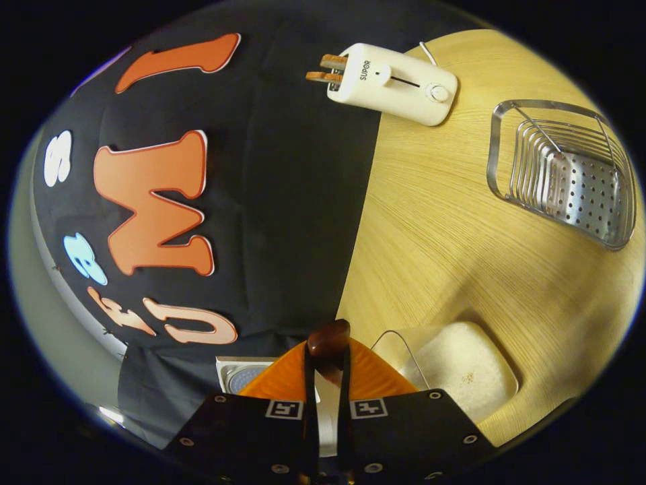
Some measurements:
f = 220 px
> At what distance from the camera does the wooden table near (443, 228) appear?
roughly 27.4 cm
> From the viewpoint of this shot, is pixel (226, 312) under 90 cm away? Return a boolean.
true
> Which one is more in the foreground, pixel (393, 211) or pixel (426, 123)?
pixel (426, 123)
> Let me know whether pixel (398, 99) is farther from the camera than 40 cm. Return a boolean.
false
> the depth at pixel (370, 93)?
roughly 20.5 cm
> Guess how far pixel (182, 162) is from the lens.
roughly 33.2 cm
> Say the depth of pixel (318, 139).
roughly 41.0 cm
> What is the Euclidean distance between pixel (318, 139) and the wooden table near (443, 228)?
roughly 31.9 cm
